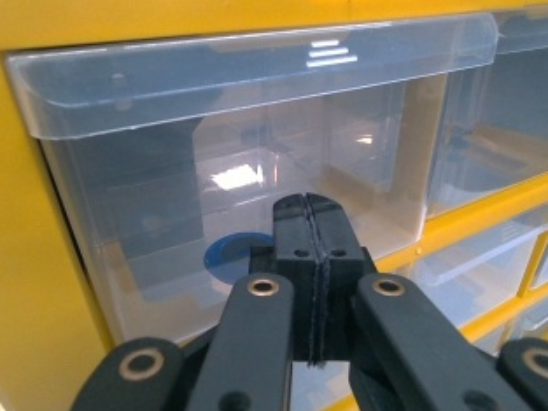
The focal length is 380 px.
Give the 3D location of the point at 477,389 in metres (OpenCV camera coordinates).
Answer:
(0.027, 0.024, 0.051)

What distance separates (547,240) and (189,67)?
0.248 m

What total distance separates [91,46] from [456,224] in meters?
0.156

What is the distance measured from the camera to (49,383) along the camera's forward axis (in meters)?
0.089

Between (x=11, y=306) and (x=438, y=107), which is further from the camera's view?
(x=438, y=107)

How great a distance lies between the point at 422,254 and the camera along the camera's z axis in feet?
0.526

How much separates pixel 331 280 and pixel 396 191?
3.03 inches

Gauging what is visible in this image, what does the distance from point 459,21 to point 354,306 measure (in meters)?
0.086

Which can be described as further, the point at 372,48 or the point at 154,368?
the point at 372,48

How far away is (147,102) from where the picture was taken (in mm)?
62

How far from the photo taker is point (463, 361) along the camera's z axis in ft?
0.184

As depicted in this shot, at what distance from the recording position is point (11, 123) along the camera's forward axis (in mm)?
63

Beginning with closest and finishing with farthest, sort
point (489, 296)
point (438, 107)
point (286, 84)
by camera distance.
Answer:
point (286, 84) → point (438, 107) → point (489, 296)

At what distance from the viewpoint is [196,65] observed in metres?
0.076

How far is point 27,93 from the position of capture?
2.46 inches

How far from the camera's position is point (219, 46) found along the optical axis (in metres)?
0.076

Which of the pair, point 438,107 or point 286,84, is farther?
point 438,107

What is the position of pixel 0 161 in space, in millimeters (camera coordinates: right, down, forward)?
(-47, -8, 64)

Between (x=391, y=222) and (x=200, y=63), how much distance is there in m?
0.108

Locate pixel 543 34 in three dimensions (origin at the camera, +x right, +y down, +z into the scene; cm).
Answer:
(9.0, -5.8, 12.9)

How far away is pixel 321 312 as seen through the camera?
8.6 centimetres

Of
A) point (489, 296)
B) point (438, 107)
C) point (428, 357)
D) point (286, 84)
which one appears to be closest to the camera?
point (428, 357)

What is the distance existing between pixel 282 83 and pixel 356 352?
0.189 ft
